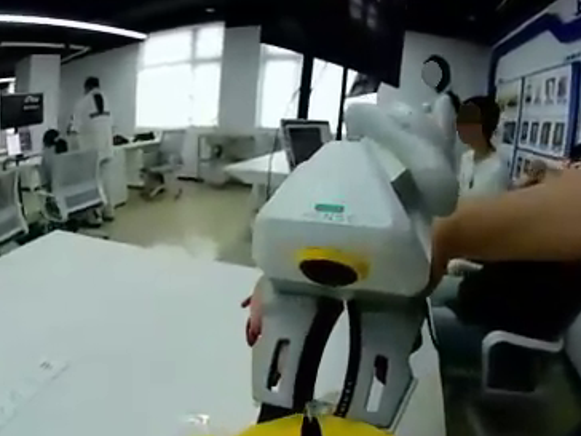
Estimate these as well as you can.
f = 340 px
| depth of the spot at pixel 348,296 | 15.7 cm |
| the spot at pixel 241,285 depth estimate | 70.9 cm |
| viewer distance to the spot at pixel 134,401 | 37.3 cm |
